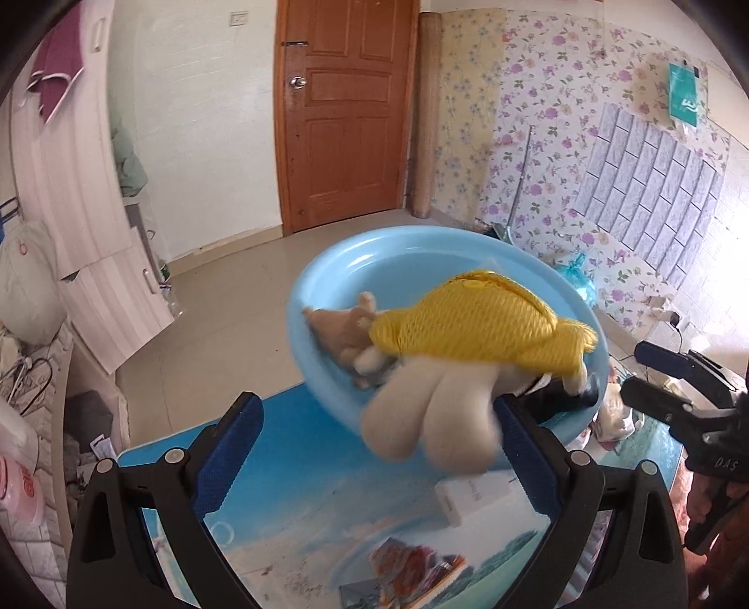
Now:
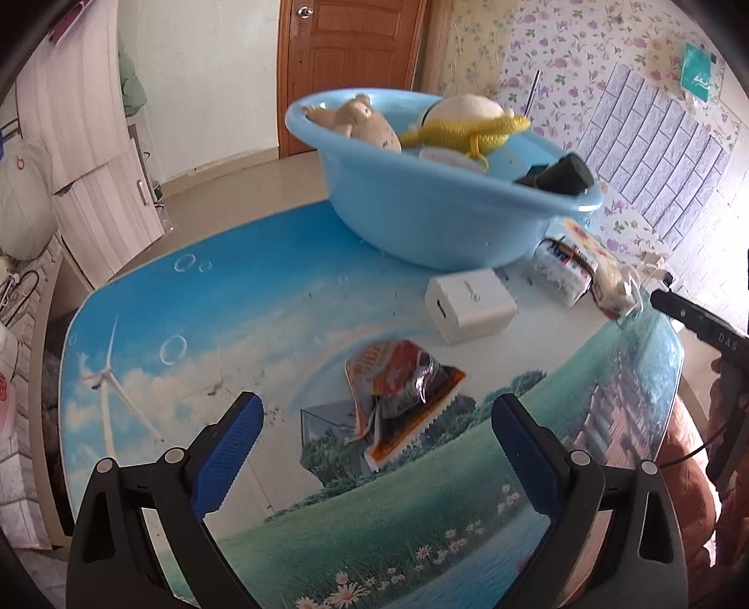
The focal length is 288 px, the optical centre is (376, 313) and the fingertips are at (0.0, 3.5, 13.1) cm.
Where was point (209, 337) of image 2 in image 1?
[251, 527]
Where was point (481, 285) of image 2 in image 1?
[483, 482]
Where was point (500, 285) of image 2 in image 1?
[500, 477]
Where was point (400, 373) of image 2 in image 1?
[414, 575]
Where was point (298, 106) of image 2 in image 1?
[299, 306]
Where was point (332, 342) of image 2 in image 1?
[358, 534]
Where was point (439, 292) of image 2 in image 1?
[446, 494]
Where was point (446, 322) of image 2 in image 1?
[452, 514]
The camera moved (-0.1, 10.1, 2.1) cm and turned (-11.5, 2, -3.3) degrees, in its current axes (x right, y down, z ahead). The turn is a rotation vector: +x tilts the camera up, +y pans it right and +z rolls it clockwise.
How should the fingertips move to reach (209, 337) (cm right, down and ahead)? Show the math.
In image 1: (251, 527)
Lens distortion: too large to triangulate
Depth ≈ 15.4 cm
Right of the camera ≈ -10.2 cm
Down from the camera ≈ 1.5 cm
Offset = (right, down, depth) − fingertips = (-10.2, 1.5, 15.4) − (0.0, 3.5, 13.1) = (-10.2, -2.0, 2.3) cm
Between the fingers? no
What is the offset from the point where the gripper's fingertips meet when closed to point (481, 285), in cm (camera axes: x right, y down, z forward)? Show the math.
In image 1: (483, 482)
Lens distortion: too large to triangulate
Depth ≈ 16.7 cm
Right of the camera ≈ 6.5 cm
Down from the camera ≈ -1.7 cm
Offset = (right, down, depth) − fingertips = (6.5, -1.7, 16.7) − (0.0, 3.5, 13.1) = (6.5, -5.2, 3.6) cm
Between the fingers? no
